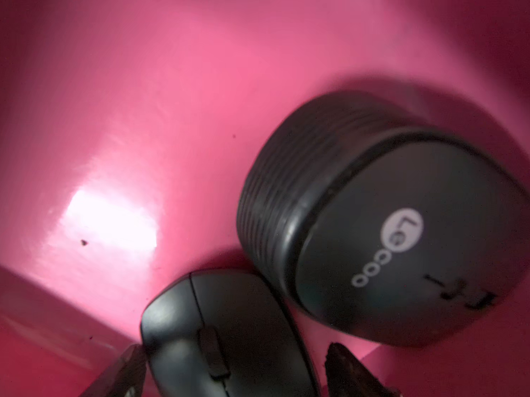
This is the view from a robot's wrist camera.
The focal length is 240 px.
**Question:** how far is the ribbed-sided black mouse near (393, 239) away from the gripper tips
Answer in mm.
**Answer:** 70 mm.

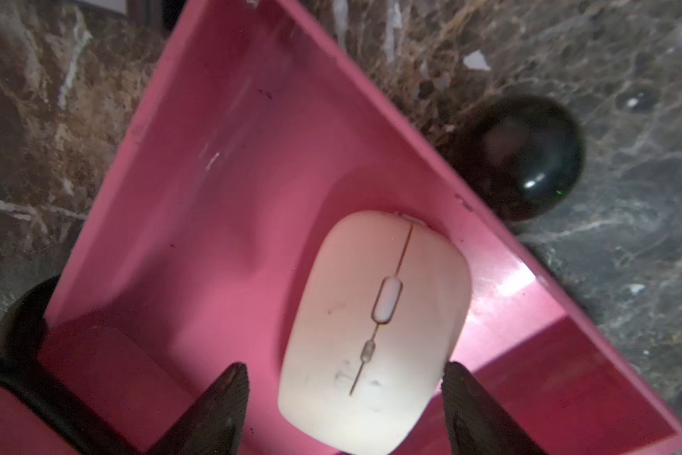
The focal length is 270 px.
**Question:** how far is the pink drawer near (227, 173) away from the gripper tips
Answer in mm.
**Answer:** 89 mm.

